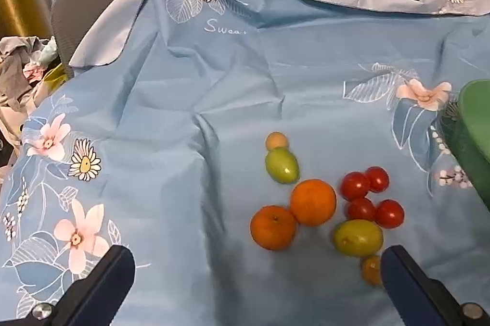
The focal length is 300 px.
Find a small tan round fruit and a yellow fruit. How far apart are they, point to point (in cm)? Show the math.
Small tan round fruit: pixel (370, 265), depth ≈ 23.4 cm
Yellow fruit: pixel (357, 237), depth ≈ 24.6 cm
Offset in the image plane ≈ 2.6 cm
Depth offset = 24.6 - 23.4 = 1.2 cm
Total distance = √(offset in the image plane² + depth offset²) = √(2.6² + 1.2²) = 2.9 cm
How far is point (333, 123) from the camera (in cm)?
37.2
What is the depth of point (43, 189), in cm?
31.8
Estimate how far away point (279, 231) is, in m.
0.255
